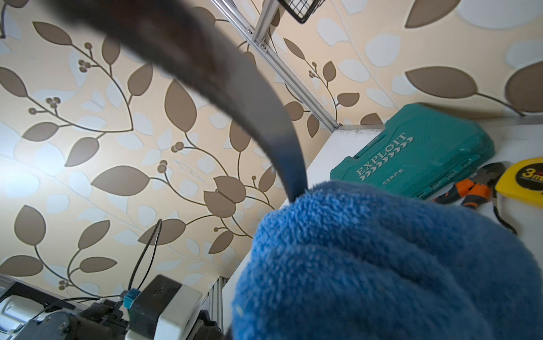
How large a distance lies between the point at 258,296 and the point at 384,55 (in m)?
0.473

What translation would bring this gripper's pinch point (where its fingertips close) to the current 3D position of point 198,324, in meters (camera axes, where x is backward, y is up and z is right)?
(-0.125, -0.120, -0.090)

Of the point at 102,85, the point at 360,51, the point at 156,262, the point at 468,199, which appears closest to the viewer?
the point at 468,199

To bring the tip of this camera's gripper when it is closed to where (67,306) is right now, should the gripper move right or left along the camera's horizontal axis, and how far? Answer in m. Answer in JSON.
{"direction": "left", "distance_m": 0.233}

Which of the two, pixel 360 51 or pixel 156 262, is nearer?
pixel 360 51

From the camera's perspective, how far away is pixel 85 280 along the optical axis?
649mm

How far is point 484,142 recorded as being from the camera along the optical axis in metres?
0.270

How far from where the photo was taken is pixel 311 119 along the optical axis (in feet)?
2.544

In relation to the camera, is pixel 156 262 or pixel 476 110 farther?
pixel 156 262

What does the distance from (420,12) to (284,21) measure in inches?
12.83

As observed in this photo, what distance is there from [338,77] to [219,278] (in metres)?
0.815

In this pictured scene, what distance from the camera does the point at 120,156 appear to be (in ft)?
2.028

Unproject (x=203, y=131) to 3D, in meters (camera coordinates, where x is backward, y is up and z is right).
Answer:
(-0.678, 0.115, -0.257)

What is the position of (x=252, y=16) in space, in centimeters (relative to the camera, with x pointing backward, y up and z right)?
(-59.3, 43.5, -7.2)

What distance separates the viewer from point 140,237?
0.675m

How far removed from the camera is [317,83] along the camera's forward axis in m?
0.633

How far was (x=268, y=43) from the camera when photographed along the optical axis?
2.143 ft

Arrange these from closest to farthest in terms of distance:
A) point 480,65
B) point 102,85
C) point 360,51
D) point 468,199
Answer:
point 468,199 → point 480,65 → point 360,51 → point 102,85

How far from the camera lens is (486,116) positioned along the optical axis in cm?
34.1

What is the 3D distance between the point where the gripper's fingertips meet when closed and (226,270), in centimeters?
80.3

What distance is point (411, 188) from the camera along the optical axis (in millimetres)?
309

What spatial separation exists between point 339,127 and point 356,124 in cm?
9.2

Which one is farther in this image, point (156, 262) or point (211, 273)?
point (211, 273)

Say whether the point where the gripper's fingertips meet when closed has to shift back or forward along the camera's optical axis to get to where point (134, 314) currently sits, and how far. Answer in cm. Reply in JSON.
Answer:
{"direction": "forward", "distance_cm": 5.7}

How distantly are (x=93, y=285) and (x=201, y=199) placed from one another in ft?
1.460

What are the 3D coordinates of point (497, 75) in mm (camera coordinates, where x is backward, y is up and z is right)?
(-285, 128, 335)

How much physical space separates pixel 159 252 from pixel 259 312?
821mm
